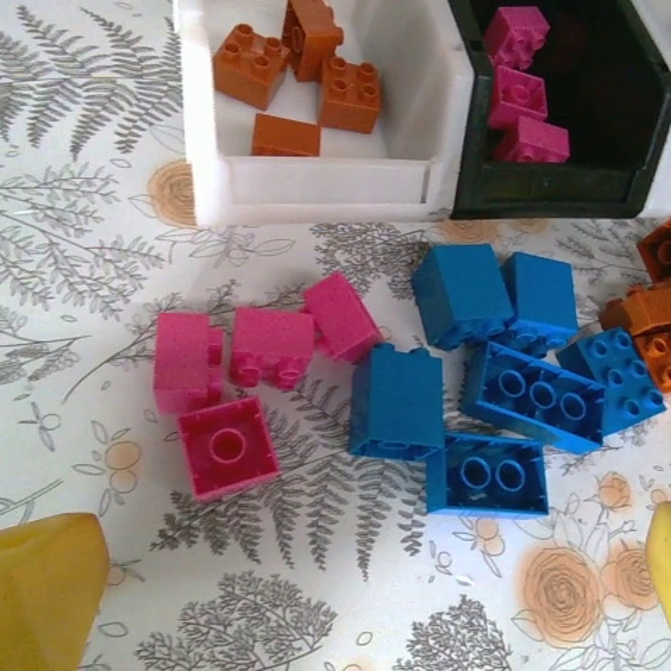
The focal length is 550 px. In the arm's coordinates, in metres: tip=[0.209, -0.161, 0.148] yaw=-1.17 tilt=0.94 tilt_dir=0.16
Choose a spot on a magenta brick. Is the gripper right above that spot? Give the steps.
Magenta brick: pixel (231, 457)
Spot straight below the gripper: (271, 571)
Offset right in the image ≈ -0.020 m
Offset up in the image ≈ 0.039 m
Image right, in the arm's axes = (cos(yaw), sin(yaw)) = (cos(-1.17), sin(-1.17)) = (0.390, -0.921)
Image up, in the arm's axes = (-sin(yaw), cos(yaw)) = (0.921, 0.390)
Move = offset right × image right + offset up × image up = -0.020 × (0.390, -0.921) + 0.039 × (0.921, 0.390) = (0.028, 0.034) m
Goal = tip + move = (0.209, -0.161) + (0.028, 0.034) = (0.237, -0.127) m
Length of the move = √(0.028² + 0.034²) = 0.044 m
Lined up (within 0.02 m)? 0.044 ≥ 0.02, so no
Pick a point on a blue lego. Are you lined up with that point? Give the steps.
Blue lego: pixel (462, 297)
Spot straight below the gripper: (271, 571)
Offset right in the image ≈ 0.074 m
Offset up in the image ≈ 0.114 m
Image right, in the arm's axes = (cos(yaw), sin(yaw)) = (cos(-1.17), sin(-1.17)) = (0.390, -0.921)
Image up, in the arm's axes = (-sin(yaw), cos(yaw)) = (0.921, 0.390)
Move = offset right × image right + offset up × image up = 0.074 × (0.390, -0.921) + 0.114 × (0.921, 0.390) = (0.134, -0.024) m
Goal = tip + move = (0.209, -0.161) + (0.134, -0.024) = (0.343, -0.185) m
Length of the move = √(0.134² + (-0.024)²) = 0.136 m
Lined up (within 0.02 m)? 0.136 ≥ 0.02, so no
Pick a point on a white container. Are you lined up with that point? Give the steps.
White container: pixel (393, 174)
Spot straight below the gripper: (271, 571)
Offset right in the image ≈ 0.039 m
Offset up in the image ≈ 0.166 m
Image right, in the arm's axes = (cos(yaw), sin(yaw)) = (cos(-1.17), sin(-1.17)) = (0.390, -0.921)
Image up, in the arm's axes = (-sin(yaw), cos(yaw)) = (0.921, 0.390)
Move = offset right × image right + offset up × image up = 0.039 × (0.390, -0.921) + 0.166 × (0.921, 0.390) = (0.168, 0.029) m
Goal = tip + move = (0.209, -0.161) + (0.168, 0.029) = (0.377, -0.132) m
Length of the move = √(0.168² + 0.029²) = 0.170 m
Lined up (within 0.02 m)? 0.170 ≥ 0.02, so no
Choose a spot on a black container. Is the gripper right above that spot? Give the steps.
Black container: pixel (614, 91)
Spot straight below the gripper: (271, 571)
Offset right in the image ≈ 0.167 m
Offset up in the image ≈ 0.244 m
Image right, in the arm's axes = (cos(yaw), sin(yaw)) = (cos(-1.17), sin(-1.17)) = (0.390, -0.921)
Image up, in the arm's axes = (-sin(yaw), cos(yaw)) = (0.921, 0.390)
Move = offset right × image right + offset up × image up = 0.167 × (0.390, -0.921) + 0.244 × (0.921, 0.390) = (0.290, -0.059) m
Goal = tip + move = (0.209, -0.161) + (0.290, -0.059) = (0.499, -0.220) m
Length of the move = √(0.290² + (-0.059)²) = 0.296 m
Lined up (within 0.02 m)? 0.296 ≥ 0.02, so no
